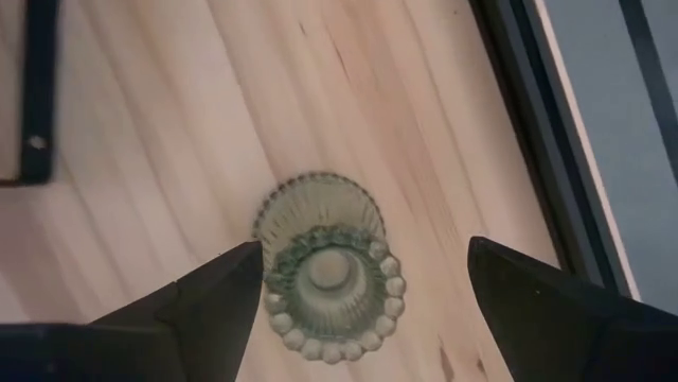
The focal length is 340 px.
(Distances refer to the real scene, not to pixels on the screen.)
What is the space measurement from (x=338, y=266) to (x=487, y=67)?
147 millimetres

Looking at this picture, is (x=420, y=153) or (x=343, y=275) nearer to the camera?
(x=343, y=275)

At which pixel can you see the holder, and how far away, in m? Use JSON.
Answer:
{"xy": [325, 268], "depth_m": 0.103}

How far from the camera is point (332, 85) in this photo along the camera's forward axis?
17.9 centimetres

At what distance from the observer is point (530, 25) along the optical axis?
170 millimetres

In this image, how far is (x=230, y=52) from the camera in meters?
0.17

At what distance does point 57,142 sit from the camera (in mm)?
168

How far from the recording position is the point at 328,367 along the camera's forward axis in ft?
0.61

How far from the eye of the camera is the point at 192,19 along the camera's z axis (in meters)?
0.17

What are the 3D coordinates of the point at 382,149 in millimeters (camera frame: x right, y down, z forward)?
(25, -24, 183)

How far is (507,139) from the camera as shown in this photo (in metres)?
0.19

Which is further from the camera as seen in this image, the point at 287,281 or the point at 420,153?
the point at 420,153

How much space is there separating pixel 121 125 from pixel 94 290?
84 mm

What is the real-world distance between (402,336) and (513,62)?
156 mm

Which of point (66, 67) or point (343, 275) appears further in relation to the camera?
point (66, 67)

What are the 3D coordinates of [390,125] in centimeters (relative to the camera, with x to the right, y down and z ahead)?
(2.9, -3.6, 18.3)

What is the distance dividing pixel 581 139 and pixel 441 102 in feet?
0.24

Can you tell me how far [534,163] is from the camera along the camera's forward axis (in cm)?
18.6
